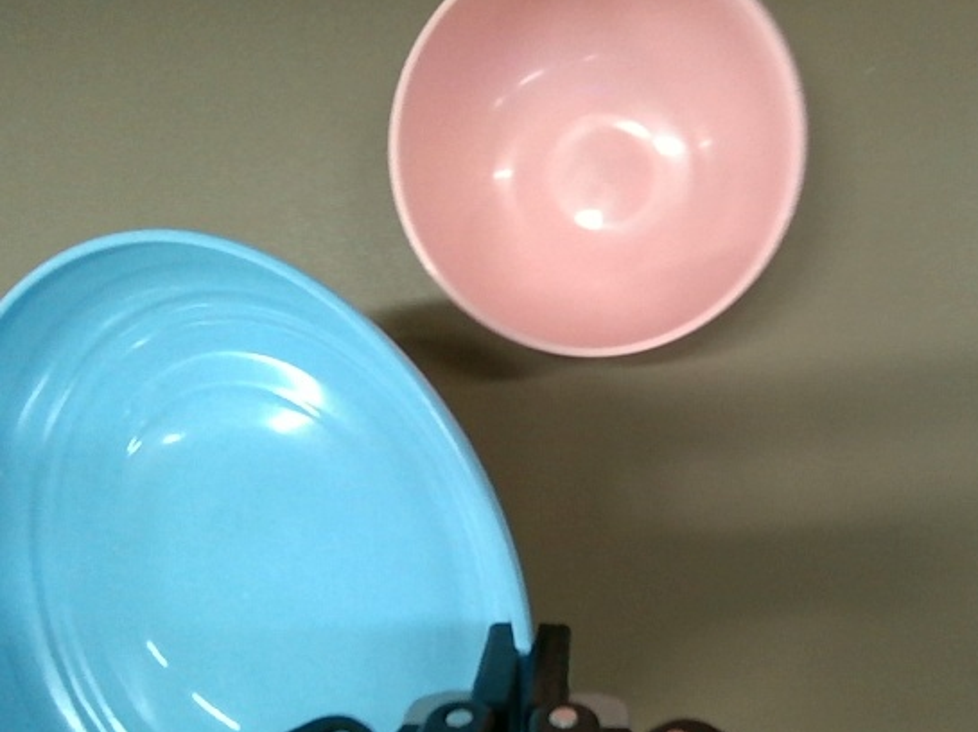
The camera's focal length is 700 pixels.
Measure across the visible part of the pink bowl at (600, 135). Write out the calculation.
Real span ~ 13.6 cm
Edges: (390, 168), (803, 168)
Span in the image = 803 - 390 = 413 px
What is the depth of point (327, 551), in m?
0.181
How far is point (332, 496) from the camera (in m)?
0.180
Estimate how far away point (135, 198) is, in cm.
29.6
